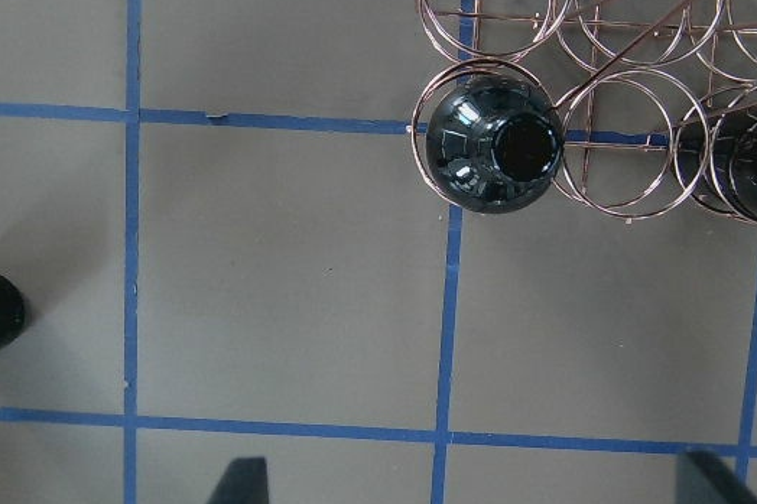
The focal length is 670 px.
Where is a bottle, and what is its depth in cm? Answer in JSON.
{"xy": [493, 142], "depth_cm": 24.5}
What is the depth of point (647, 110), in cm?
49.6
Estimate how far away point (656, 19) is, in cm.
49.0
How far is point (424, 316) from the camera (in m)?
0.515
